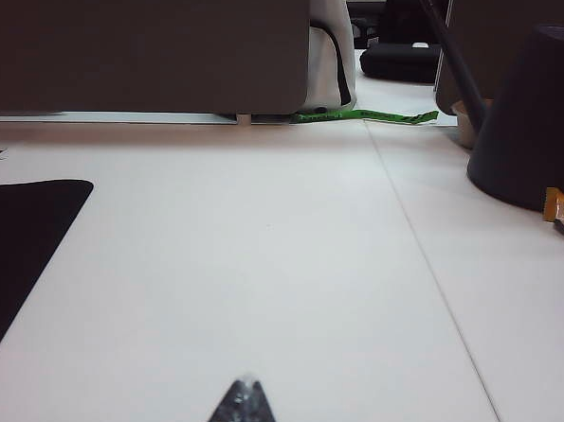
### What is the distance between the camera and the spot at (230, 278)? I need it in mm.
362

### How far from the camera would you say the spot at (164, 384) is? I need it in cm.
27.1

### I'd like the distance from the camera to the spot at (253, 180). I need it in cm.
52.8

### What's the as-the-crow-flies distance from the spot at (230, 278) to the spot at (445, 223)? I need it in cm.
23.0

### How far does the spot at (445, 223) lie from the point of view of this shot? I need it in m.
0.442

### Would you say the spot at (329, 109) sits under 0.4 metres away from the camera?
no

